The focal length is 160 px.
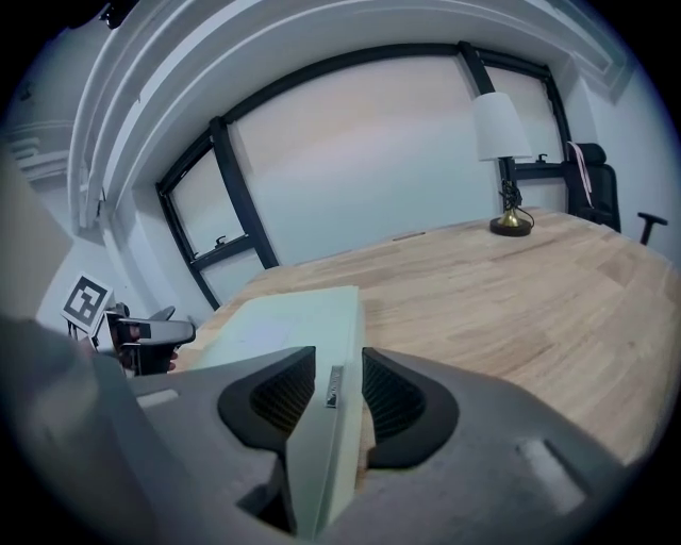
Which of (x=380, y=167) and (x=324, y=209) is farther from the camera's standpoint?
(x=324, y=209)

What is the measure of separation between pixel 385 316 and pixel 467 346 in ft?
0.40

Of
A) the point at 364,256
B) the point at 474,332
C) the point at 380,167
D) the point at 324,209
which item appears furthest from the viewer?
the point at 324,209

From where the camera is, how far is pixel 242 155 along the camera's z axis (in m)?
0.80

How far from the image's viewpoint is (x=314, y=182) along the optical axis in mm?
830

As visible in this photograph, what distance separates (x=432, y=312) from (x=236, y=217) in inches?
47.83

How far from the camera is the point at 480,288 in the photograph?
21.3cm

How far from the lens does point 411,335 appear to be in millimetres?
193

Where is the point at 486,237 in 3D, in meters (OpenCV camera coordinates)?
(0.399, -0.089, 0.343)

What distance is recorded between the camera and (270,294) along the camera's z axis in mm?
453

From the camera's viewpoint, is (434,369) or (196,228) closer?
(434,369)

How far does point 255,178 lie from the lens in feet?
2.80

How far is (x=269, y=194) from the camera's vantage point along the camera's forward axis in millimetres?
889

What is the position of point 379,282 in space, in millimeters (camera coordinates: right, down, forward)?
(84, 26, 335)

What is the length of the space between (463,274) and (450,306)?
0.10 m

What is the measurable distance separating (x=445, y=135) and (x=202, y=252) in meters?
1.92

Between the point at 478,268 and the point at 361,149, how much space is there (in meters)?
0.80

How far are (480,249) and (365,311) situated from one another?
31.4 centimetres

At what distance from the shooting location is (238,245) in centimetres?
101.4

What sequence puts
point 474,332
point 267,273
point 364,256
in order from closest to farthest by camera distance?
point 474,332 < point 364,256 < point 267,273

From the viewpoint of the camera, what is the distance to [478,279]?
9.17 inches

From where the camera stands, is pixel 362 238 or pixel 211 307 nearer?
pixel 362 238

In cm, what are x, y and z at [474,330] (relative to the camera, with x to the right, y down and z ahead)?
(16.8, 7.5, 16.0)
